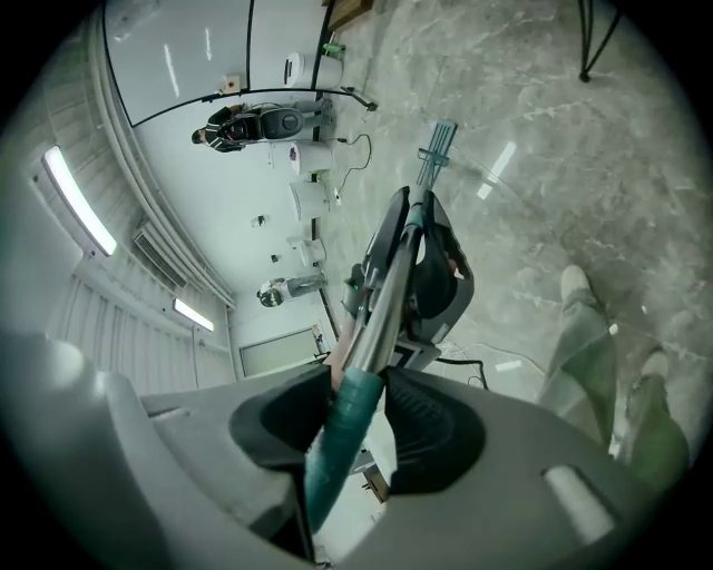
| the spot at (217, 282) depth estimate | 3.4 metres |
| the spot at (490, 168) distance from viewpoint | 0.5 metres |
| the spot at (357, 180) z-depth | 1.5 metres |
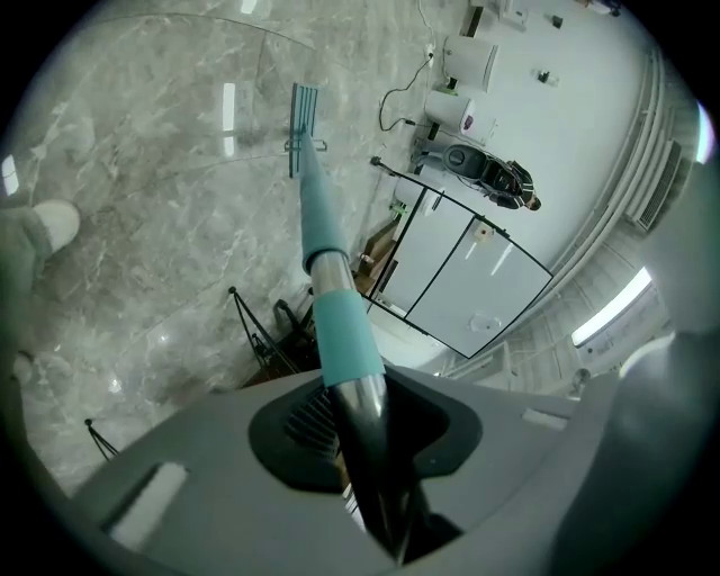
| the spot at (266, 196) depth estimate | 0.6 metres |
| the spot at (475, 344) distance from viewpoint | 1.6 metres |
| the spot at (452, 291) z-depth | 1.5 metres |
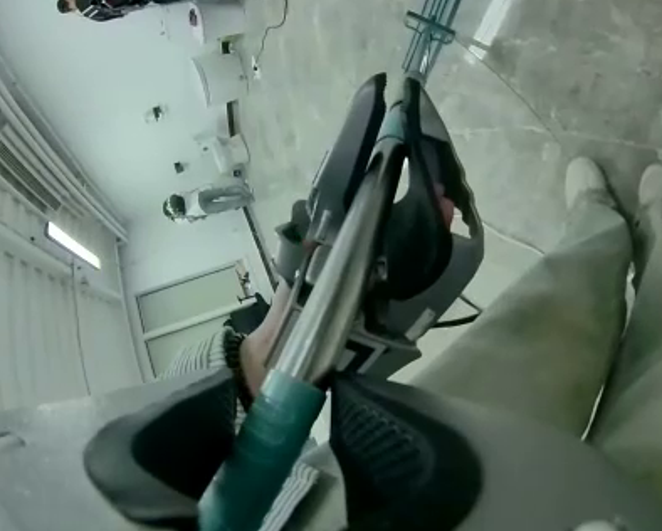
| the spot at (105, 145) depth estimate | 2.5 metres |
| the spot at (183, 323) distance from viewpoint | 4.2 metres |
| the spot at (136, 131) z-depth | 2.7 metres |
